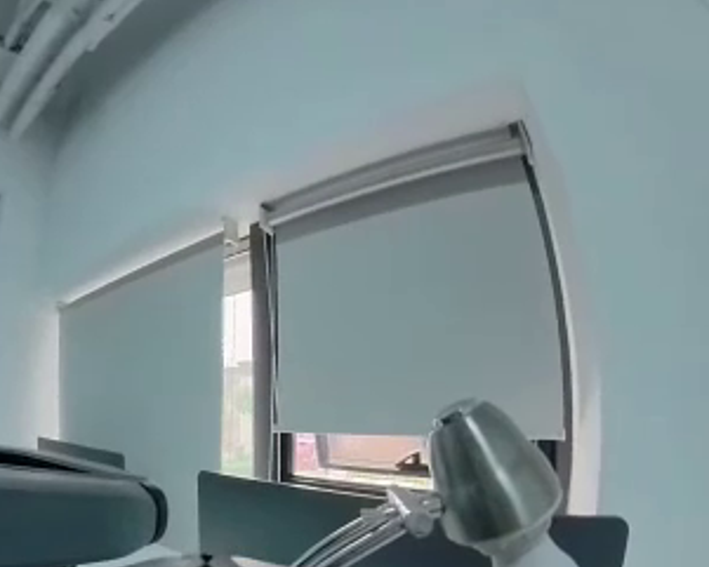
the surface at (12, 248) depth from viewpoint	1.42 meters
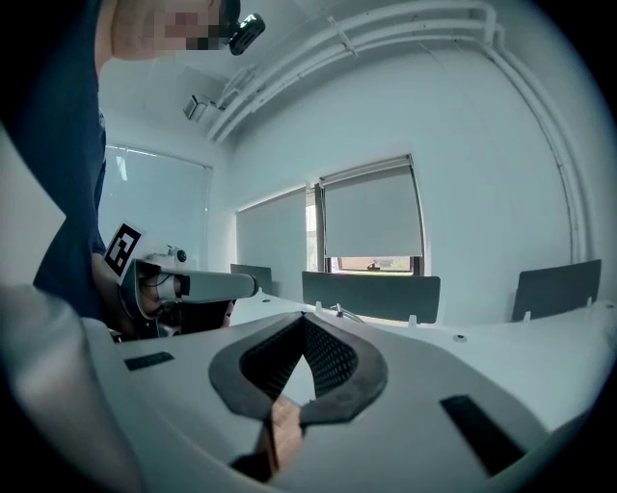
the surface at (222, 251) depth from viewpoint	1.89 meters
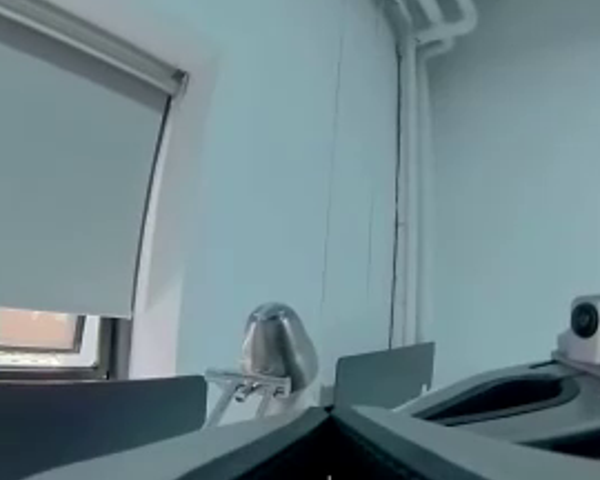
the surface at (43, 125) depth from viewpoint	0.67 meters
